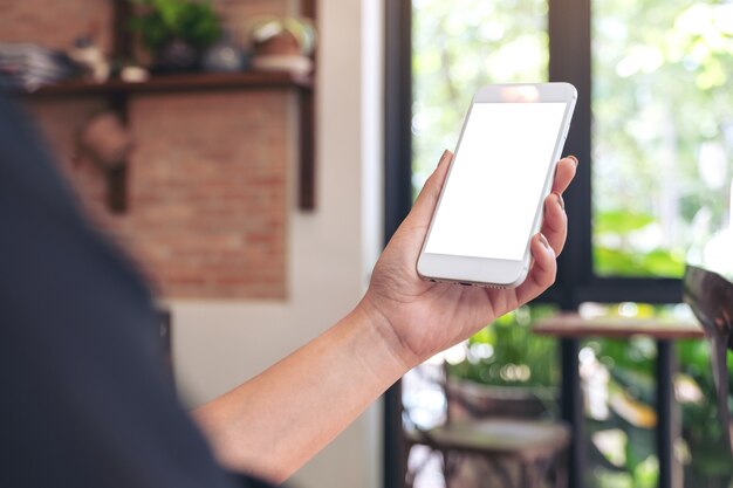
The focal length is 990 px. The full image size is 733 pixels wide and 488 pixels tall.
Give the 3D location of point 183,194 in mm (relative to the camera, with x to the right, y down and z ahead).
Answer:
(-738, -198, 3982)

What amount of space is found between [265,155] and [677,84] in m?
1.58

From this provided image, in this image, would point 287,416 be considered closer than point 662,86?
Yes

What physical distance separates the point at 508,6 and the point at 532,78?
30cm

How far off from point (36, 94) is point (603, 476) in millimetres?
2776

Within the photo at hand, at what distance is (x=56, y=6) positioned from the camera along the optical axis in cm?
424

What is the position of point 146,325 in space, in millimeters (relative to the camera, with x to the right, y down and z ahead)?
(-57, 21, 257)

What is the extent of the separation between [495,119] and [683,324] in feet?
7.22

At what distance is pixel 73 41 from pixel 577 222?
2.19 metres

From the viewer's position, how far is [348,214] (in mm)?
3744

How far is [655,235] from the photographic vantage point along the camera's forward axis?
12.3 feet

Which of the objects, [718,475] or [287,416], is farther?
[718,475]

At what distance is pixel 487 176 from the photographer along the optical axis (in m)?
1.11

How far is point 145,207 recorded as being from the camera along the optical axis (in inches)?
159

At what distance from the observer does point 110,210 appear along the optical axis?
410 cm

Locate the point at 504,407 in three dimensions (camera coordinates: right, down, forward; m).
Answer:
(0.54, 0.64, 3.85)

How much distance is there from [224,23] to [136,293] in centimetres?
386

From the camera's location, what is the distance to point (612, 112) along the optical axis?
3.78m

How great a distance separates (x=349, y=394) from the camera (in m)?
0.97

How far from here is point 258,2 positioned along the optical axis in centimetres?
392

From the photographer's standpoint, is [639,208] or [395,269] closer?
[395,269]
